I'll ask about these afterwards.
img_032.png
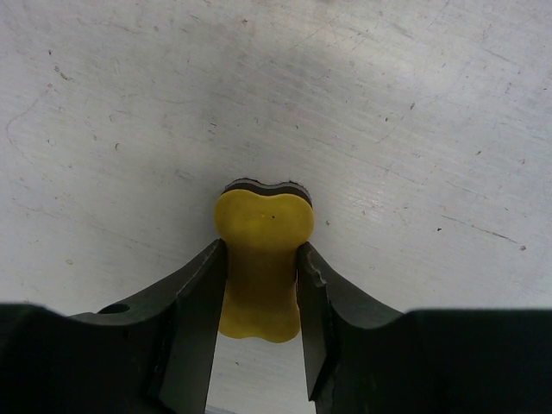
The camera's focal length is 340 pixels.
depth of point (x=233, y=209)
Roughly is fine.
About 13 centimetres.
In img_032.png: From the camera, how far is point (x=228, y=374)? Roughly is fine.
About 19 centimetres.
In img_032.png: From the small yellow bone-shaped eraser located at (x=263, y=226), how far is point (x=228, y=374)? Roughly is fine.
About 10 centimetres.
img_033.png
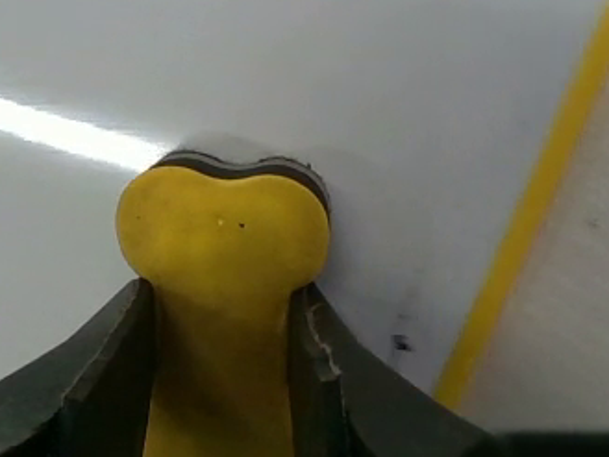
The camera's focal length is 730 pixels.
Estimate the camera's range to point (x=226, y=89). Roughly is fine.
About 16 centimetres.
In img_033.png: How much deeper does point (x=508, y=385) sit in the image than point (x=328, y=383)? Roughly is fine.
About 6 centimetres.
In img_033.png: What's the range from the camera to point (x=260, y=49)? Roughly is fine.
About 16 centimetres.
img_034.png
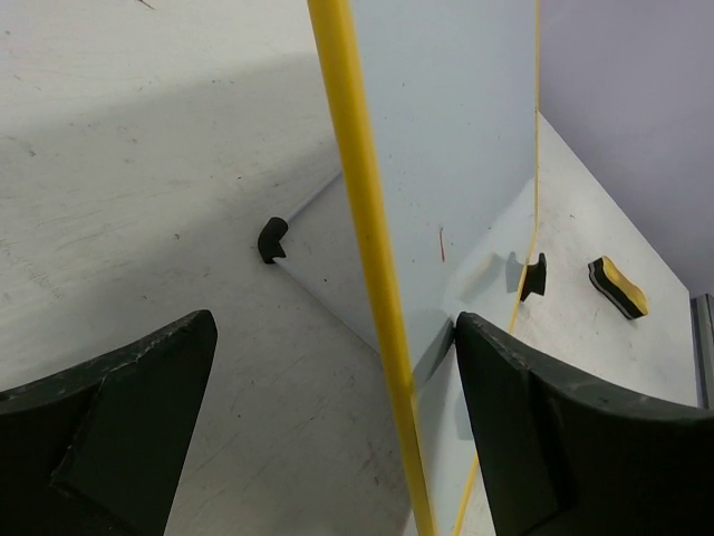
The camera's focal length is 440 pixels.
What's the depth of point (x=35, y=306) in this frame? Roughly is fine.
About 14 centimetres.
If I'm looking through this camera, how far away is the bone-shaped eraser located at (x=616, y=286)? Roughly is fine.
About 45 centimetres.
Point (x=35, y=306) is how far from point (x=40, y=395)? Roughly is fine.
About 8 centimetres.
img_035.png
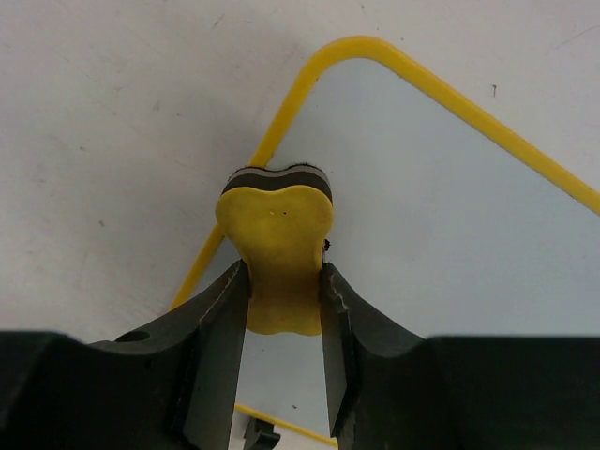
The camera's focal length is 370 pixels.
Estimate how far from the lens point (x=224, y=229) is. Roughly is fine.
About 13 centimetres.
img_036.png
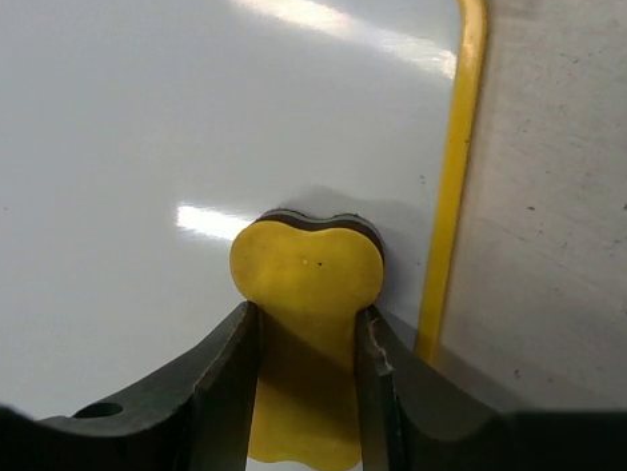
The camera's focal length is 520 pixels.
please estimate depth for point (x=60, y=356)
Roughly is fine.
About 20 centimetres.
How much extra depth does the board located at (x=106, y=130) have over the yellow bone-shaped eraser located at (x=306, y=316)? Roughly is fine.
About 4 centimetres.
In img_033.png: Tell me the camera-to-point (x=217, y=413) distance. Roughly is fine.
About 15 centimetres.
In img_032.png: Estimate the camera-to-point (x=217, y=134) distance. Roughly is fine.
About 14 centimetres.
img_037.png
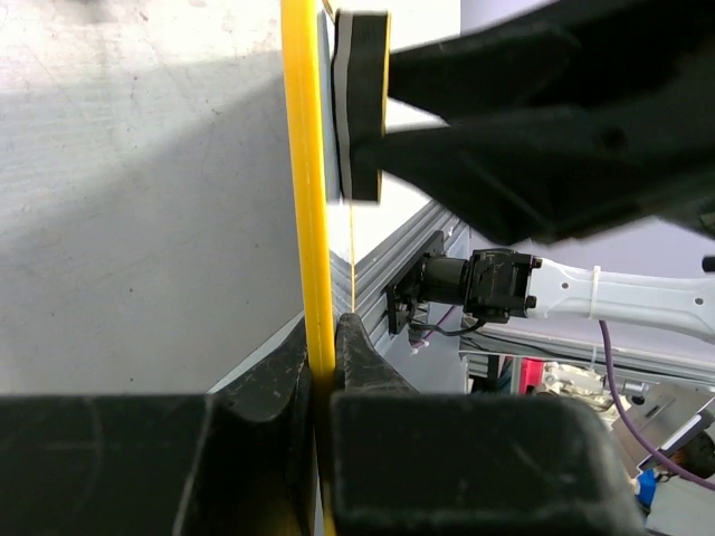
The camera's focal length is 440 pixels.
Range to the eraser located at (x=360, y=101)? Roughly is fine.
About 14 centimetres.
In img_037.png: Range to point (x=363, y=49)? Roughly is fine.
About 14 centimetres.
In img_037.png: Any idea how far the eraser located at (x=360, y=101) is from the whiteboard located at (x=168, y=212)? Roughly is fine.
About 13 centimetres.
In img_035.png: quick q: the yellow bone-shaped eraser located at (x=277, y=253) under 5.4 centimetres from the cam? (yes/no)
No.
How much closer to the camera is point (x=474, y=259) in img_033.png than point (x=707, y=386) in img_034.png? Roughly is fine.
34 centimetres.
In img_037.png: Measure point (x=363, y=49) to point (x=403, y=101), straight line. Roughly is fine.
About 5 centimetres.
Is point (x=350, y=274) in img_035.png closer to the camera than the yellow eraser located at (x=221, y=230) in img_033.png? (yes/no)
No.
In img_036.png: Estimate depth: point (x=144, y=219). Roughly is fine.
About 18 centimetres.
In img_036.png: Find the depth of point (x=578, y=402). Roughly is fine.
About 12 centimetres.
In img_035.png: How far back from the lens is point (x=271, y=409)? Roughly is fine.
About 22 centimetres.
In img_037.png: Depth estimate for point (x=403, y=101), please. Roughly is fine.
About 18 centimetres.
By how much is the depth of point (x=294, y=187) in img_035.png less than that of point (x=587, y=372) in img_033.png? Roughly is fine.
3 centimetres.
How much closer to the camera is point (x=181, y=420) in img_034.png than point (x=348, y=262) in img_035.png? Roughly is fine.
3 centimetres.
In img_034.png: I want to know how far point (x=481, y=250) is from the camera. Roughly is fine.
About 18 centimetres.
